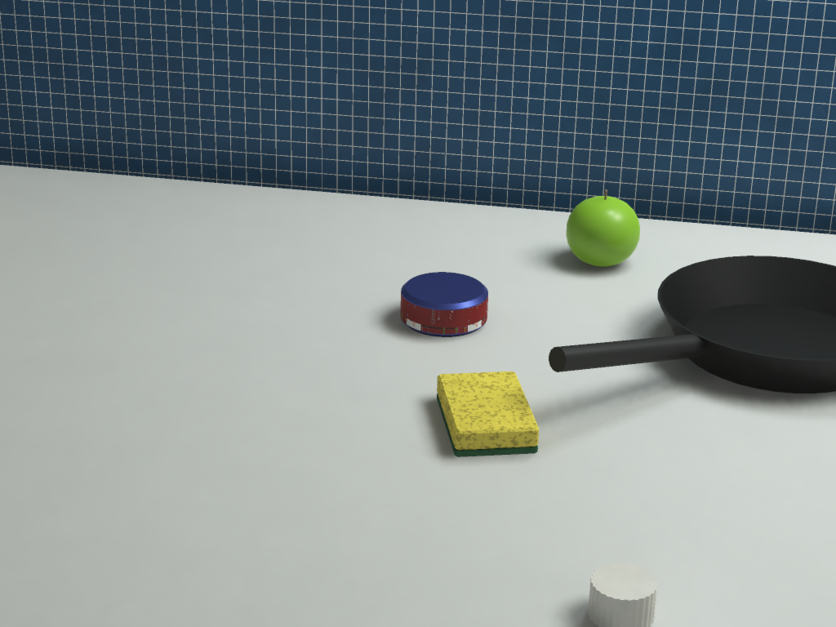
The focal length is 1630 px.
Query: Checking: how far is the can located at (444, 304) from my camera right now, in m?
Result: Estimated at 1.55 meters.
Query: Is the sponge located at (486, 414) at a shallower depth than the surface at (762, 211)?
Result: yes
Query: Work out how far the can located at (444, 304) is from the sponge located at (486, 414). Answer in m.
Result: roughly 0.20 meters
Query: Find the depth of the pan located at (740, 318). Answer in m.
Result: Maybe 1.61 meters.
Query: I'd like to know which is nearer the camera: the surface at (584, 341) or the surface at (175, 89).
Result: I'd say the surface at (584, 341).
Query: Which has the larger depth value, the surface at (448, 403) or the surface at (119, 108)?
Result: The surface at (119, 108) is deeper.
